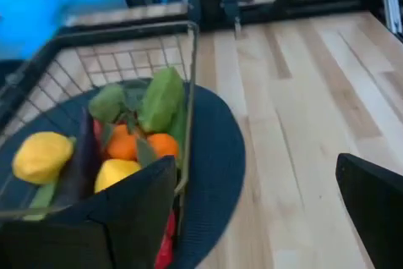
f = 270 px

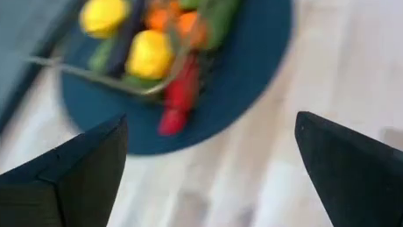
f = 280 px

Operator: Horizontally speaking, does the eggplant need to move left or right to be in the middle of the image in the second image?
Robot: Right
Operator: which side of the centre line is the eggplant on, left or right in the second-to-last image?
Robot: Left
